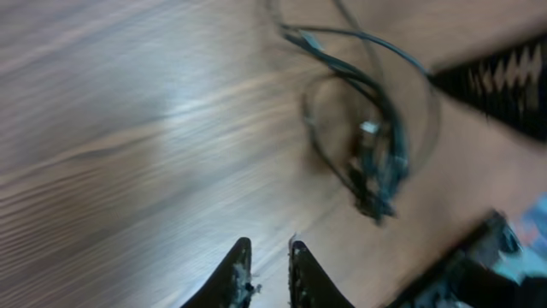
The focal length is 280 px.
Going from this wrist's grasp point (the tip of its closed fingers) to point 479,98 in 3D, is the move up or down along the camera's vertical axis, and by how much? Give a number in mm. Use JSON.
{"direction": "up", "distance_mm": 67}

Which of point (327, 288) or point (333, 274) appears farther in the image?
point (333, 274)

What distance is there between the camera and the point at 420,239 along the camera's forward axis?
1.386ft

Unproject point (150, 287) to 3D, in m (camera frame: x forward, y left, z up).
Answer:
(0.266, 0.119, -0.128)

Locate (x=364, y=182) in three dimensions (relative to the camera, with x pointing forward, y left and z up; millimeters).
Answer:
(357, -116, -36)

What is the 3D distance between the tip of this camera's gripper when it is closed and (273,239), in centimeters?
23.0

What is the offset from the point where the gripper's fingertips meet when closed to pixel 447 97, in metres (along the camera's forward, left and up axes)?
(0.087, -0.115, 0.072)

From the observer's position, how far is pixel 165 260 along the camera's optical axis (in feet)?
0.88

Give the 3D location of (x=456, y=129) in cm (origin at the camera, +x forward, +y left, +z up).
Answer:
(43.0, -28.5, 3.9)

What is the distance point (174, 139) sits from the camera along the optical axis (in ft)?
0.86

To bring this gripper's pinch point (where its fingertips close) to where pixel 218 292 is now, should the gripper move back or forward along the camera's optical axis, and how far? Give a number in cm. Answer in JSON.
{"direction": "back", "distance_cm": 3.6}

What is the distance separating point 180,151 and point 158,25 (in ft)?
0.37

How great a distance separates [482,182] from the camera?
0.47 m

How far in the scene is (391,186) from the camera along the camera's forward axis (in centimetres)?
36.8

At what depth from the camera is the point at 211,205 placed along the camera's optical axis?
282 mm

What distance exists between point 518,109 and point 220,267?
0.573ft

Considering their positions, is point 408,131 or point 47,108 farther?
point 408,131

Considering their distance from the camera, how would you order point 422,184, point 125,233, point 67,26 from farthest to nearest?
point 422,184
point 125,233
point 67,26

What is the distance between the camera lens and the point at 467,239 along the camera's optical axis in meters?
0.46

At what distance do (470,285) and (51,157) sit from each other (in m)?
0.51

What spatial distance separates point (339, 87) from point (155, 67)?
202 millimetres

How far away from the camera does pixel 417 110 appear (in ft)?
1.28

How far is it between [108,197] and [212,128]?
4.35 inches

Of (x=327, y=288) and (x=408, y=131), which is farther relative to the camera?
(x=408, y=131)

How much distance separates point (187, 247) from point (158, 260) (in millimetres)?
29

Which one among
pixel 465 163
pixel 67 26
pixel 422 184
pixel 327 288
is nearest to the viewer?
pixel 327 288

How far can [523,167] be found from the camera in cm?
52.5
